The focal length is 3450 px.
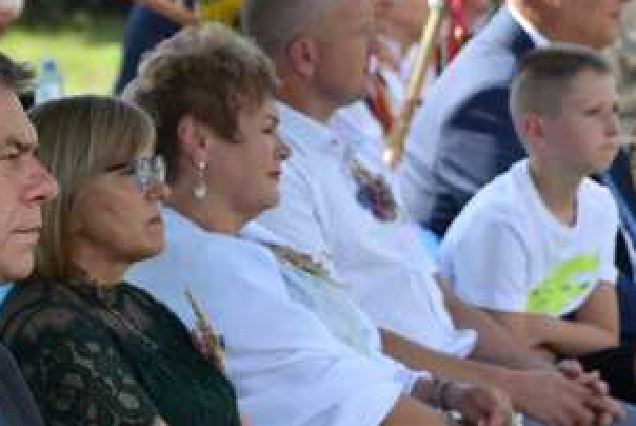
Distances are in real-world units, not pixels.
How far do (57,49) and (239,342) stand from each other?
2220 cm

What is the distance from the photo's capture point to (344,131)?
7850 millimetres

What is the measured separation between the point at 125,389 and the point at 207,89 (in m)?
1.06

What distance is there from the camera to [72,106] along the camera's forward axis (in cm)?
553

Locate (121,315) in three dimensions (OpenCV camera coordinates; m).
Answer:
(-0.32, 0.17, 5.61)

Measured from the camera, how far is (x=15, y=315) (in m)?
5.33

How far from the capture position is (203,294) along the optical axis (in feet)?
20.4

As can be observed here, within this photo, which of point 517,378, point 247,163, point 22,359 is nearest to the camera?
point 22,359

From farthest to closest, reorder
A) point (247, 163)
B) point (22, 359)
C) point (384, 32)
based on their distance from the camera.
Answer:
point (384, 32), point (247, 163), point (22, 359)

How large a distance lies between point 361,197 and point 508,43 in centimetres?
139

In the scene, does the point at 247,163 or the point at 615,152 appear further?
the point at 615,152

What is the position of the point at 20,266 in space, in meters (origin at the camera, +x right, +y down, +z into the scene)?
(-0.38, 0.07, 4.43)

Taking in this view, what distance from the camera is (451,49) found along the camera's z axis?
37.3 ft

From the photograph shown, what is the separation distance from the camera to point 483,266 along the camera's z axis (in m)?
7.81

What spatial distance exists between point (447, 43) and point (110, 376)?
6177mm

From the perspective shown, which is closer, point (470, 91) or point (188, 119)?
point (188, 119)

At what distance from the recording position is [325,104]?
7.28 m

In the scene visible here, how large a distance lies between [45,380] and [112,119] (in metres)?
0.49

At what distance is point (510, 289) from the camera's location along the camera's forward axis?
7792mm

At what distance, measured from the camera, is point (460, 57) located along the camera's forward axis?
28.3ft

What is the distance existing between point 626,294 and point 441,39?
3.08 meters

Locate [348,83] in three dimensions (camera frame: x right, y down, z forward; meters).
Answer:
(0.06, -0.27, 7.25)
